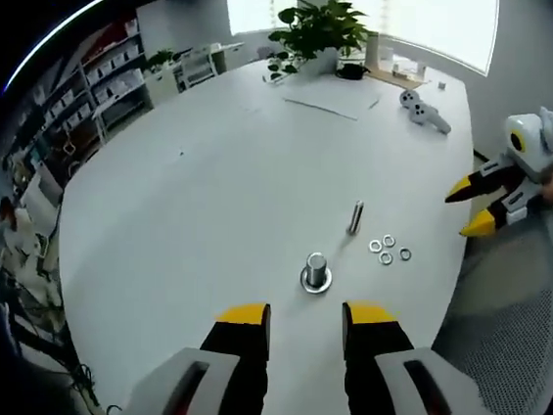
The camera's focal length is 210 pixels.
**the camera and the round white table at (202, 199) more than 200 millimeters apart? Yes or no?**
yes

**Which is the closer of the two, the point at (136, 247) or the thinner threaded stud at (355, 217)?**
the thinner threaded stud at (355, 217)

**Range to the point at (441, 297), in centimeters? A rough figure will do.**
19 centimeters

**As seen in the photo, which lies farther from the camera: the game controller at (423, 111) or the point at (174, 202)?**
the game controller at (423, 111)

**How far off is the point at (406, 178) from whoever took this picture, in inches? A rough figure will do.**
13 inches

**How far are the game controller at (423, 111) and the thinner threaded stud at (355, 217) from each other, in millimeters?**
445 millimeters

